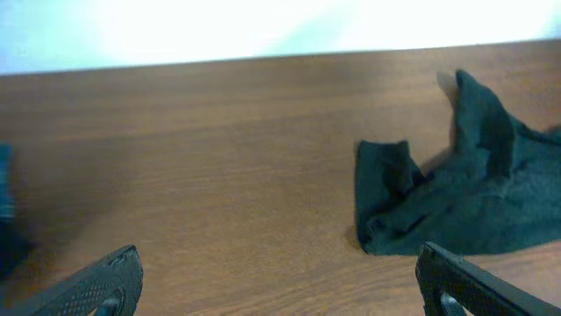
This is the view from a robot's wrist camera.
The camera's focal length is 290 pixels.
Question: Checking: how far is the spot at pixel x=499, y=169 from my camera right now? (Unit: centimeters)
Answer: It's roughly 39.6 cm from the lens.

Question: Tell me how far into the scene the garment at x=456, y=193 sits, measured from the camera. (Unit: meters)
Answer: I'd estimate 0.366 m.

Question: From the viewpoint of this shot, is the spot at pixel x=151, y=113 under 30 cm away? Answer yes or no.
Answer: no

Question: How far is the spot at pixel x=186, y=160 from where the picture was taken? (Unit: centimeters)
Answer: Looks like 38.4 cm.

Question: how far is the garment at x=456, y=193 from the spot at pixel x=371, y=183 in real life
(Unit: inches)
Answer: They're about 4.2 in apart.

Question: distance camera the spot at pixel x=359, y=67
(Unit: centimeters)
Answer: Its depth is about 52.9 cm.

